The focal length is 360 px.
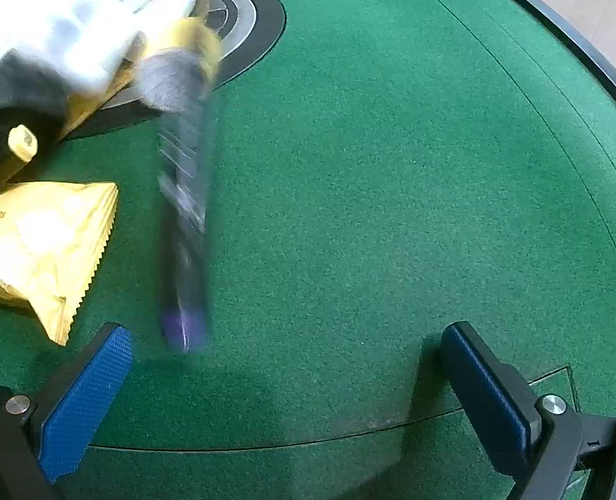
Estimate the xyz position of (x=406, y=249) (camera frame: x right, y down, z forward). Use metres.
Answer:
(0.040, 0.000, 0.145)

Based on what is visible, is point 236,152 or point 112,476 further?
point 236,152

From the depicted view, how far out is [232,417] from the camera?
0.112 meters

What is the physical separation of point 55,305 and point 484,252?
0.173 metres

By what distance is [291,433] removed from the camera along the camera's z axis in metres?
0.110

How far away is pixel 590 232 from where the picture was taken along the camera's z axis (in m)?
0.155

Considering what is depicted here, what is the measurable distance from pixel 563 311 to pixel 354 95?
0.155 metres

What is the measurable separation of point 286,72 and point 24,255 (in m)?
0.168

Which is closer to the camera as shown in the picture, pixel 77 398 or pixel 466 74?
pixel 77 398

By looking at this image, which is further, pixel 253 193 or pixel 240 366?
pixel 253 193

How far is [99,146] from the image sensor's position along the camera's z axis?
0.531 feet

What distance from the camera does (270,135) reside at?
0.559 ft

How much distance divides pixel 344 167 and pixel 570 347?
135 millimetres

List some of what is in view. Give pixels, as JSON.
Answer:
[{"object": "long thin stick", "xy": [187, 209]}]

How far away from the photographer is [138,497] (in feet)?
0.306

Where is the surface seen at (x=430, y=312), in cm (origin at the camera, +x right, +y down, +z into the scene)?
(4.7, 2.4, 13.3)

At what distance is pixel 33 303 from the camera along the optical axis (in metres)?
0.104

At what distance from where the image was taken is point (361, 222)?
0.150 meters
